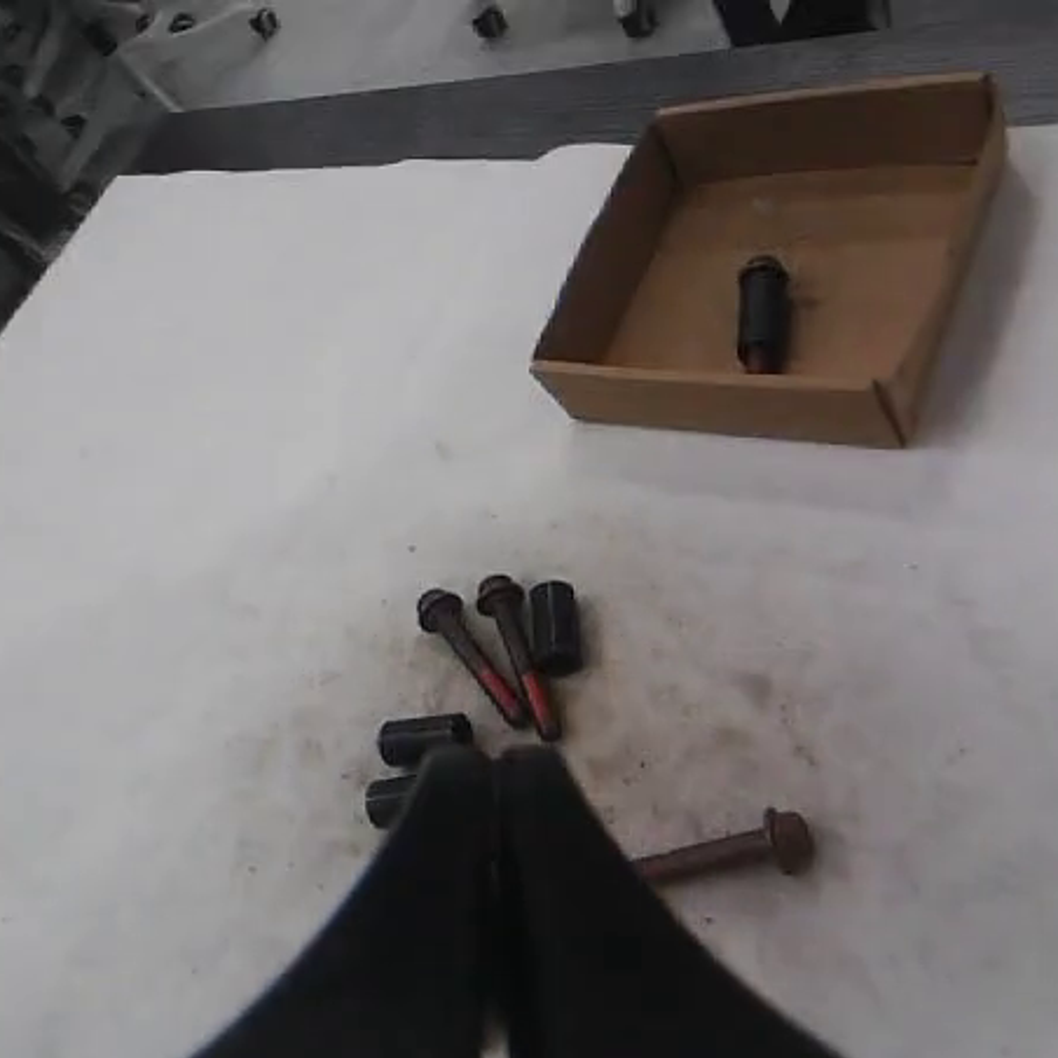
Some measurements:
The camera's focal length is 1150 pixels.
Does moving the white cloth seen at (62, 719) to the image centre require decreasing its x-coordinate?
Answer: no
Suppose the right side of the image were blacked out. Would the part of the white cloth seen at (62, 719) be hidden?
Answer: no
